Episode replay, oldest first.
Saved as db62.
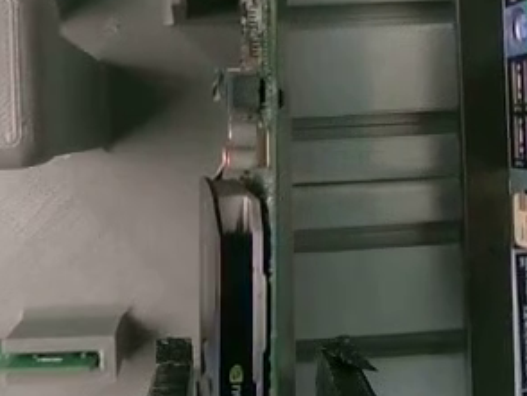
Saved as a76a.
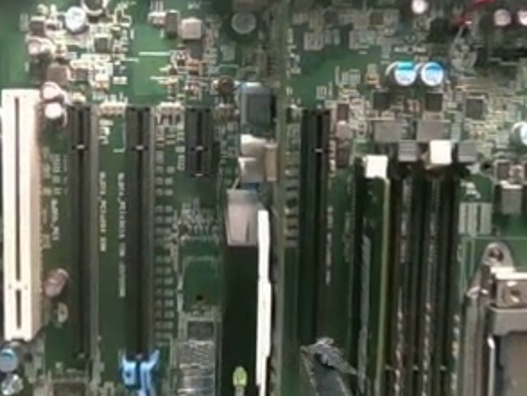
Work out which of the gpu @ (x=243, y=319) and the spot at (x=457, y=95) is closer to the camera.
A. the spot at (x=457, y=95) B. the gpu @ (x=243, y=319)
B

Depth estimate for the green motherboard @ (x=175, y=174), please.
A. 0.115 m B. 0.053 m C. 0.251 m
C

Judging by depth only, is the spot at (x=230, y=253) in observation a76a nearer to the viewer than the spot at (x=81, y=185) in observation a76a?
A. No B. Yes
B

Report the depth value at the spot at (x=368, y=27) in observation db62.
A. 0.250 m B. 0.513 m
A

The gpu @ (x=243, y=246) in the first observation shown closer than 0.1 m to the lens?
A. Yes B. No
B

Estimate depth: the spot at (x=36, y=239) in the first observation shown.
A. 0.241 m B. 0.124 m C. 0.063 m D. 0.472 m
A

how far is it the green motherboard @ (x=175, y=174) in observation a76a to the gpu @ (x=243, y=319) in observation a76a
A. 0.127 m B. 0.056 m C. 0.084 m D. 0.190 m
C

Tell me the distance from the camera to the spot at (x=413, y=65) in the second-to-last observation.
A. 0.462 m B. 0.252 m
B

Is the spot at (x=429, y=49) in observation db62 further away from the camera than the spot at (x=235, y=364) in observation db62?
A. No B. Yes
B

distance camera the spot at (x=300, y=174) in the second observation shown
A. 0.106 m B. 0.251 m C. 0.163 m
B

